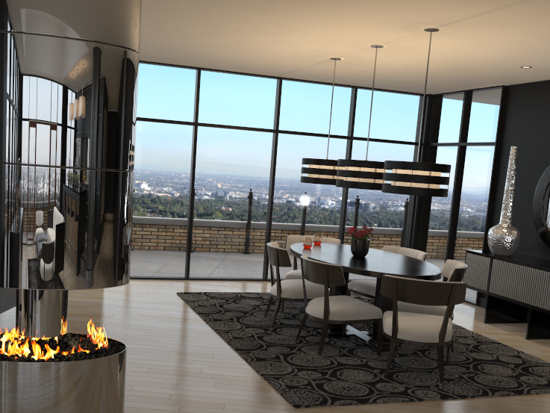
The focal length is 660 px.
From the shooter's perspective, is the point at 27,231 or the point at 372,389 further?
the point at 372,389

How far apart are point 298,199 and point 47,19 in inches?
247

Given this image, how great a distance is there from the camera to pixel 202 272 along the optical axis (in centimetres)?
877

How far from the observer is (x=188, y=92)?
8.52 m

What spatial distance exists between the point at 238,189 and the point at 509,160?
340 centimetres

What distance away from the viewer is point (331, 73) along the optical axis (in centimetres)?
825

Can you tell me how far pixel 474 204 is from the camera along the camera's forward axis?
28.2 ft

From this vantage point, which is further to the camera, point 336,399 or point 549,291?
point 549,291

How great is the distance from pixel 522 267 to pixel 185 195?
4.19m

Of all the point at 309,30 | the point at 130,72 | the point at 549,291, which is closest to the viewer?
the point at 130,72

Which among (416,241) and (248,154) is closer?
(248,154)

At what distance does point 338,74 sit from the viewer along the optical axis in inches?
325

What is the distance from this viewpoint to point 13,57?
3046mm

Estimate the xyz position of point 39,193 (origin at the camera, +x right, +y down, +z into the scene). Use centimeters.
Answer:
(-111, -6, 310)

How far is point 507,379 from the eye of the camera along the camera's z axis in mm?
5202

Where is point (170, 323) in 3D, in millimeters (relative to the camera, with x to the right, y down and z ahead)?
(-1005, 1126, 6246)

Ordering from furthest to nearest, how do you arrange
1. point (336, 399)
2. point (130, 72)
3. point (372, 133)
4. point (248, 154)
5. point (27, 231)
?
point (372, 133), point (248, 154), point (336, 399), point (130, 72), point (27, 231)

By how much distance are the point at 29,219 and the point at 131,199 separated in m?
0.54

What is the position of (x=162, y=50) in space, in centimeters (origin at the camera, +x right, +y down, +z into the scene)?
(-124, -171, 739)

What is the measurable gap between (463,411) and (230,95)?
5457 mm

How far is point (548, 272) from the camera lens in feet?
21.4

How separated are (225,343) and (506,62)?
3.89 m

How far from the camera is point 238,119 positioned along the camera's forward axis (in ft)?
28.8
